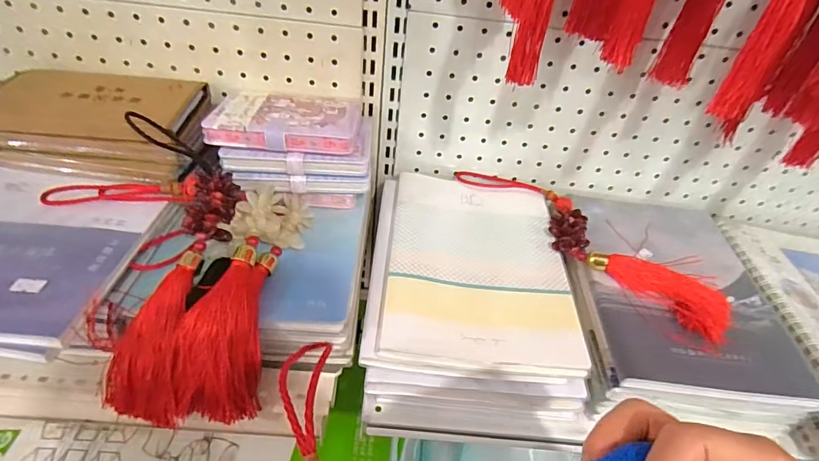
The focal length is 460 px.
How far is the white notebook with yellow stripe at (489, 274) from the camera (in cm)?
46.6
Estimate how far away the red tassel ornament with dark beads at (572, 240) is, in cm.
50.3
